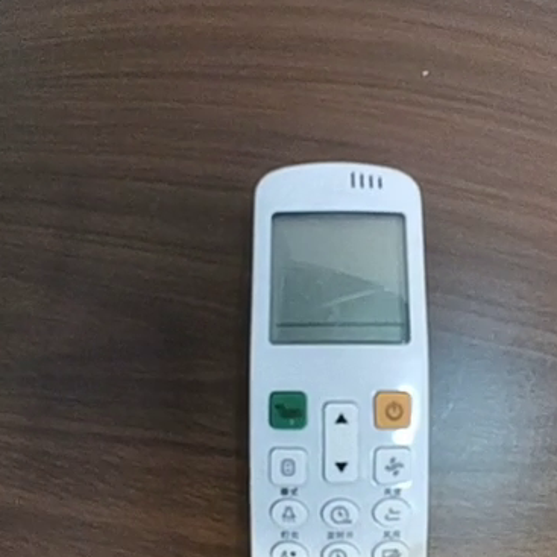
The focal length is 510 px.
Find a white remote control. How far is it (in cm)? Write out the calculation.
Pixel: (340, 368)
Endpoints: (251, 424), (427, 424)
Size in the image = 427 - 251 = 176 px
Actual size ≈ 4.5 cm
Distance = focal length * actual size / size in the image = 510 * 4.5 / 176 = 13.0 cm
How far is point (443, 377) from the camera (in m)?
0.15
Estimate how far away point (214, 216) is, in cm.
15.7
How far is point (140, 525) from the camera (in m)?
0.15
